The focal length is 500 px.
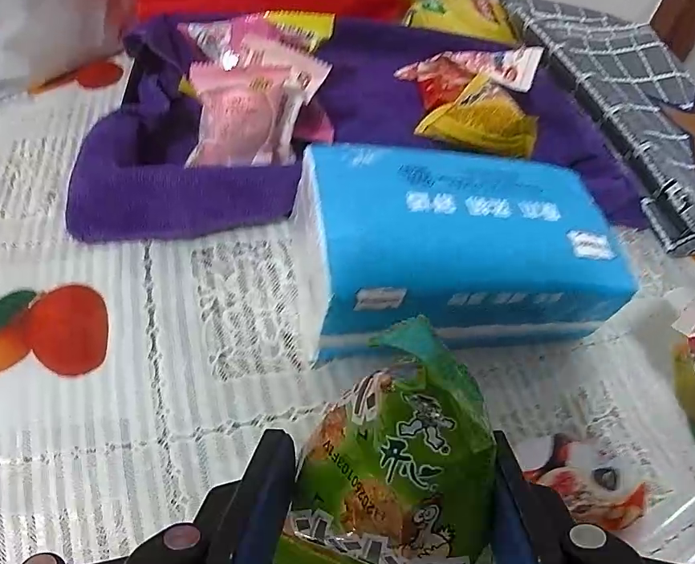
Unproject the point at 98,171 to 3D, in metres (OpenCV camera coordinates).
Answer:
(-0.125, -0.057, 0.220)

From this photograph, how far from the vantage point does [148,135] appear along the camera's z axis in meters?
0.26

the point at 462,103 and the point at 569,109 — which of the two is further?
the point at 569,109

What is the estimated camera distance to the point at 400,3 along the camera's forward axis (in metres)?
0.39

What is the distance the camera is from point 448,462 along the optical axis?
9.0 cm

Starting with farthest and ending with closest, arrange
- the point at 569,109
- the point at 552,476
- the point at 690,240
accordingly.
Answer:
1. the point at 569,109
2. the point at 690,240
3. the point at 552,476

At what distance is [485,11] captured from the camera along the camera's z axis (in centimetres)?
44.4

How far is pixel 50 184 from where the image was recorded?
256 mm

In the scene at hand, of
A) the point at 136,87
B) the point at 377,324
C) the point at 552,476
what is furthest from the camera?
the point at 136,87

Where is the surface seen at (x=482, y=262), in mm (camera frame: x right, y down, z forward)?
(54, -8, 194)

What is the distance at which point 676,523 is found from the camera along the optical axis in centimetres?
18.7

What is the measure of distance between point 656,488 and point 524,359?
0.10 metres

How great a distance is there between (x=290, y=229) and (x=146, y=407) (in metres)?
0.12

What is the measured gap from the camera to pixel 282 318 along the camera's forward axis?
22.9cm

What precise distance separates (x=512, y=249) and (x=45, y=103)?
33.7 cm

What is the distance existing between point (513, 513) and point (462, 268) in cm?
12.1

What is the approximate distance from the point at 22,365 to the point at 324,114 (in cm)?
22.7

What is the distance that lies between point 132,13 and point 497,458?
17.53 inches

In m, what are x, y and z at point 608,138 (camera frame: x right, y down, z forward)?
(0.216, -0.125, 0.360)

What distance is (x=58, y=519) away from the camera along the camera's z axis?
153 mm

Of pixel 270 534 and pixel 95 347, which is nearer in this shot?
pixel 270 534

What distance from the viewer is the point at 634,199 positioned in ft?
1.06

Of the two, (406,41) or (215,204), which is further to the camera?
(406,41)
